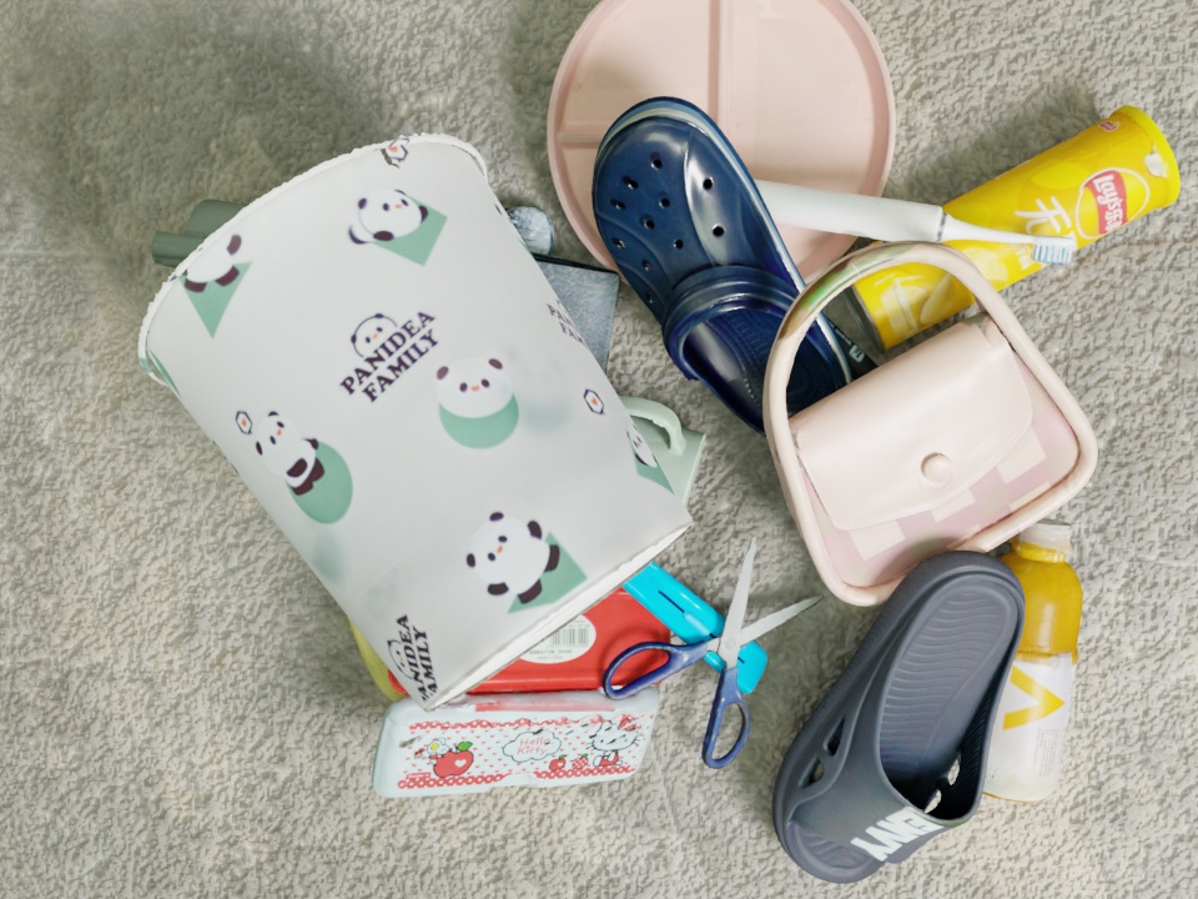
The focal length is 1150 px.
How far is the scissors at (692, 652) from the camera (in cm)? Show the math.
Edges: (819, 598), (705, 764)
Real span across the line of sight ≈ 13.9 cm
Span in the image = sqrt((819 - 705)^2 + (764 - 598)^2) = 201 px
Distance = focal length * real span / span in the image = 1150 * 13.9 / 201 = 79.5 cm
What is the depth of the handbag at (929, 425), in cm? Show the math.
Edges: (844, 257), (989, 552)
Real span across the line of sight ≈ 20.3 cm
Span in the image = sqrt((989 - 844)^2 + (552 - 257)^2) = 329 px
Distance = focal length * real span / span in the image = 1150 * 20.3 / 329 = 71.0 cm
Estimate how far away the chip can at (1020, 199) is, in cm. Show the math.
Edges: (852, 312), (1172, 148)
Real span across the line of sight ≈ 23.7 cm
Span in the image = sqrt((1172 - 852)^2 + (312 - 148)^2) = 360 px
Distance = focal length * real span / span in the image = 1150 * 23.7 / 360 = 75.7 cm
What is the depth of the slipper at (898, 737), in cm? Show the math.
Edges: (1016, 576), (815, 875)
Real span across the line of sight ≈ 23.3 cm
Span in the image = sqrt((1016 - 815)^2 + (875 - 576)^2) = 360 px
Distance = focal length * real span / span in the image = 1150 * 23.3 / 360 = 74.4 cm
